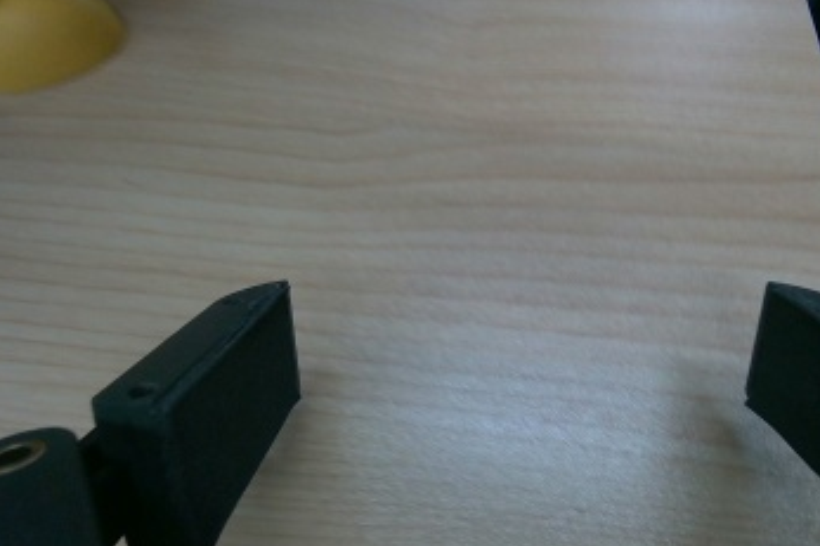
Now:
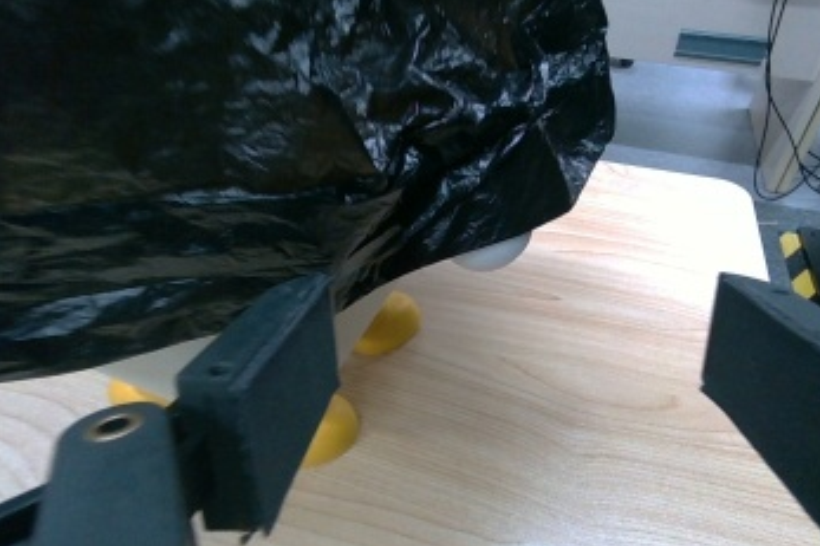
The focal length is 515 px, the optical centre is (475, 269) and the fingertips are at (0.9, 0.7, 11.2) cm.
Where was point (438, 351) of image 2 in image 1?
out of view
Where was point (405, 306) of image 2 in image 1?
out of view
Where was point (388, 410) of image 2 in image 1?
[167, 11]
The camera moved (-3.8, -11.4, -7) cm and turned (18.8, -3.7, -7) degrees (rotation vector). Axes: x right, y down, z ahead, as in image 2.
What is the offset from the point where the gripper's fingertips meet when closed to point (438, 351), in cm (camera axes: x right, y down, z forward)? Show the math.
In image 1: out of view, so can't triangulate
Depth by eye ≈ 30.3 cm
Right of the camera = (x - centre x) × depth / focal length = (438 - 475) × 30.3 / 515 = -2.2 cm
Down from the camera = (y - centre y) × depth / focal length = (351 - 269) × 30.3 / 515 = 4.8 cm
Offset = (right, down, depth) - fingertips = (-2.2, 4.8, 30.3) - (0.9, 0.7, 11.2) = (-3.1, 4.1, 19.1) cm
Between the fingers? no
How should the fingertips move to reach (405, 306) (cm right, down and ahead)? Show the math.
In image 1: out of view, so can't triangulate
Depth by eye ≈ 31.0 cm
Right of the camera = (x - centre x) × depth / focal length = (405 - 475) × 31.0 / 515 = -4.2 cm
Down from the camera = (y - centre y) × depth / focal length = (306 - 269) × 31.0 / 515 = 2.2 cm
Offset = (right, down, depth) - fingertips = (-4.2, 2.2, 31.0) - (0.9, 0.7, 11.2) = (-5.1, 1.5, 19.8) cm
Between the fingers? no
